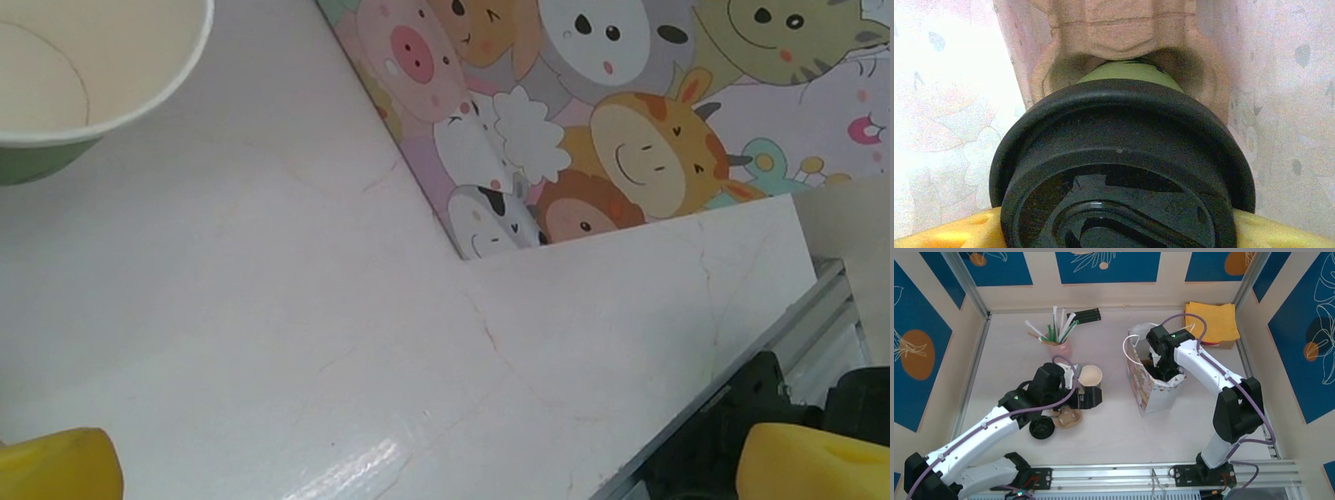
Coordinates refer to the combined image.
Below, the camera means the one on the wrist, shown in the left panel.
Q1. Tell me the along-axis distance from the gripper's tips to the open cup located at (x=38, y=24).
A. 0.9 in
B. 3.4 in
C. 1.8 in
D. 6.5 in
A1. D.

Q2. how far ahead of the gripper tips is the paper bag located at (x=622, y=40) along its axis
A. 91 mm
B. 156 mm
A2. B.

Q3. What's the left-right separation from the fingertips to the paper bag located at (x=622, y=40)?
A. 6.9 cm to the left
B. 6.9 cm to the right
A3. B.

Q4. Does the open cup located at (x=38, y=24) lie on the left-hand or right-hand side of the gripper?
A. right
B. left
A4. B.

